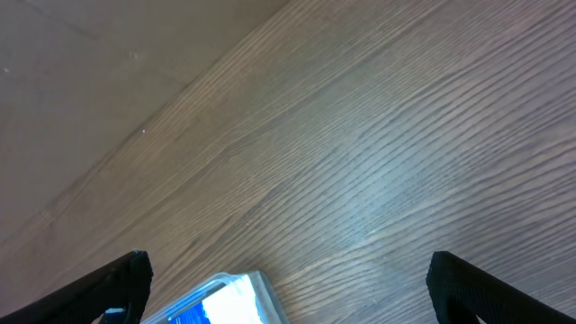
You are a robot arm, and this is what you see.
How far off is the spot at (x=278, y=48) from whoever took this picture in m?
0.471 metres
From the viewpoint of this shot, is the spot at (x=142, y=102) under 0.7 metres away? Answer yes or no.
yes
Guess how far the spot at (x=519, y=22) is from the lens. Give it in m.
0.341 metres
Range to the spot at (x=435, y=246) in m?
0.340 metres
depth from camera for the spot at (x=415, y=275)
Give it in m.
0.344 metres
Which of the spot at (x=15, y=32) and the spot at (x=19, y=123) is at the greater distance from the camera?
the spot at (x=19, y=123)
